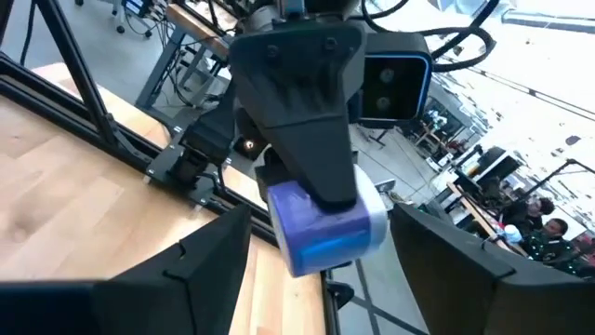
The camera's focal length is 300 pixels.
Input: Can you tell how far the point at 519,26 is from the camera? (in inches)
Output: 163.9 in
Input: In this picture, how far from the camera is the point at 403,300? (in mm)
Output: 2587 mm
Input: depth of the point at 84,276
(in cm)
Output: 37.0 cm
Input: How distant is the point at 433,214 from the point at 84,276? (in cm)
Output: 367.9 cm
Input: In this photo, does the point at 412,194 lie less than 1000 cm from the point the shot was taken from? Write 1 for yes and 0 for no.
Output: 1
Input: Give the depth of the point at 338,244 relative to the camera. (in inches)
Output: 3.9 in
